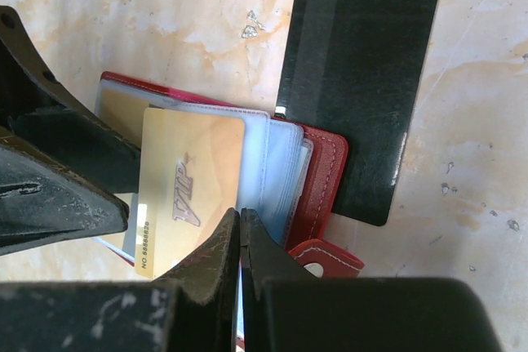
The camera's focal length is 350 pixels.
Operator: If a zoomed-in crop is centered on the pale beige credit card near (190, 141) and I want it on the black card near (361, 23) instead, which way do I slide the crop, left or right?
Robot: right
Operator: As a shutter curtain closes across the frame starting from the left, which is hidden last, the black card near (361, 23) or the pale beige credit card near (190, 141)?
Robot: the black card
